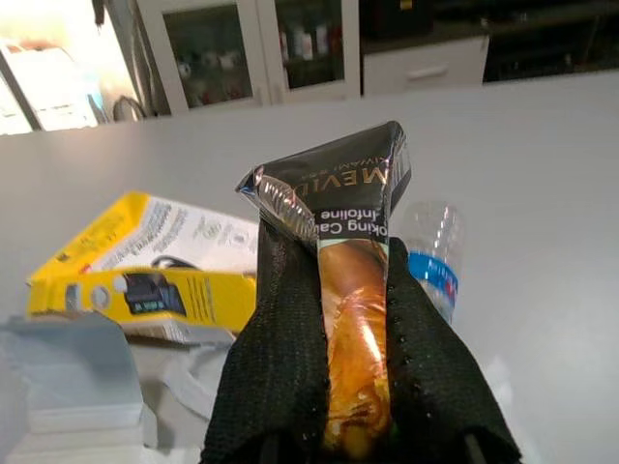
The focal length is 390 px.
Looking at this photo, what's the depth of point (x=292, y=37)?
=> 127.5 centimeters.
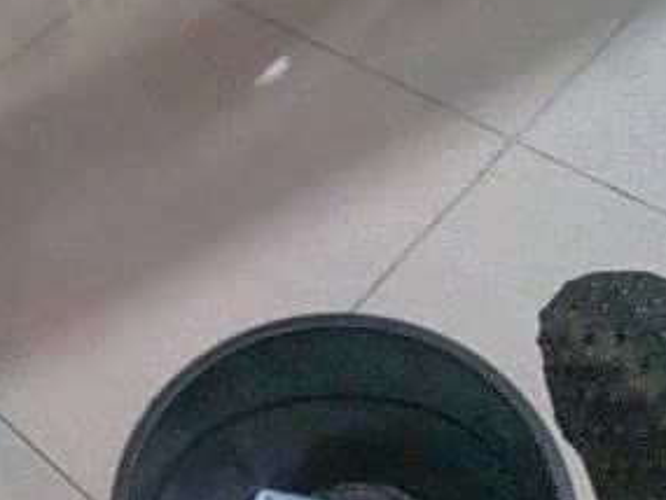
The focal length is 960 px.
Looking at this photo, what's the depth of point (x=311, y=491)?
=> 69.5 centimeters.
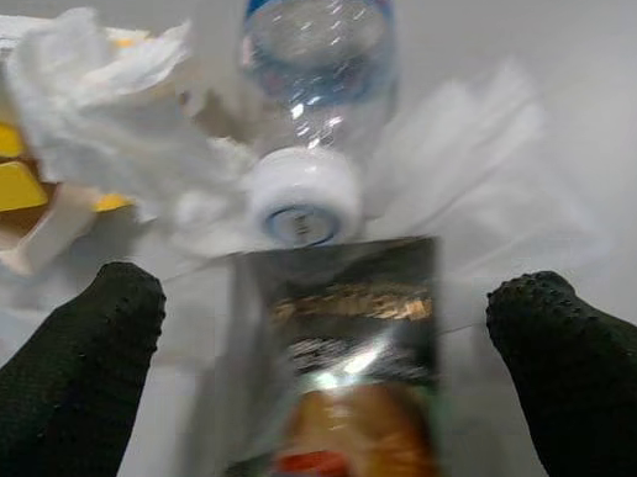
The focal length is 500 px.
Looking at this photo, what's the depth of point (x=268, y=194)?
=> 13.6 centimeters.
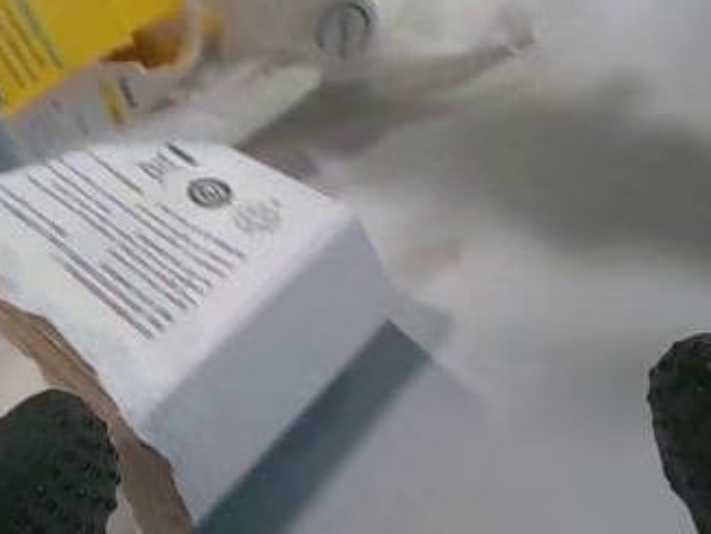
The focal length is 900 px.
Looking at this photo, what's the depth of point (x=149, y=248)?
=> 18.3 centimeters.
